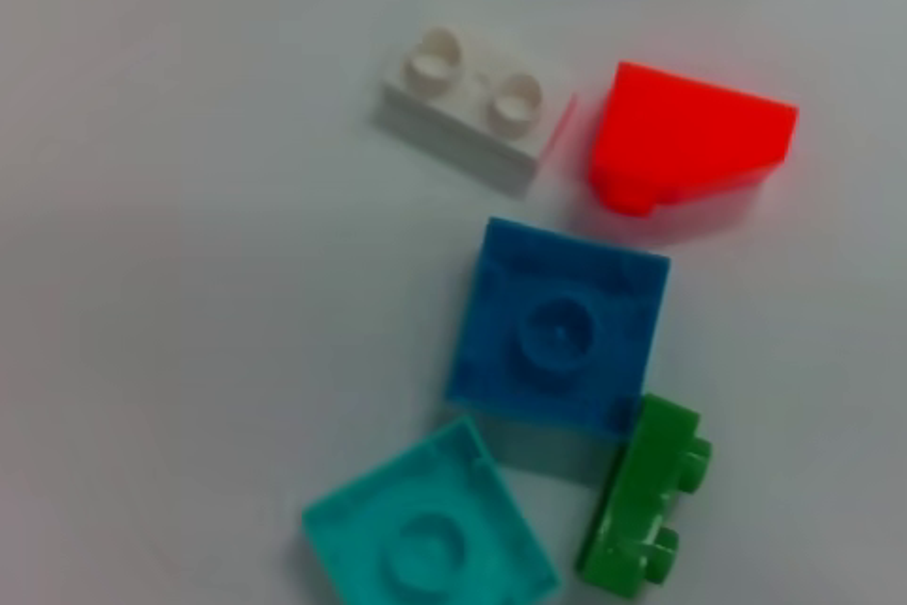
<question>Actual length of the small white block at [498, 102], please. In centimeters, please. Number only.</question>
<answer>3.0</answer>
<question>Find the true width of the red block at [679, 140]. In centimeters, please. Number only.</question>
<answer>2.0</answer>
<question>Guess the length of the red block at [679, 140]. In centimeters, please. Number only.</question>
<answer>2.9</answer>
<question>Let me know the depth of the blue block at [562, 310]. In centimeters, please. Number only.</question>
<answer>19.0</answer>
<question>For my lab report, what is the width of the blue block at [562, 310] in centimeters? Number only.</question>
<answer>3.0</answer>
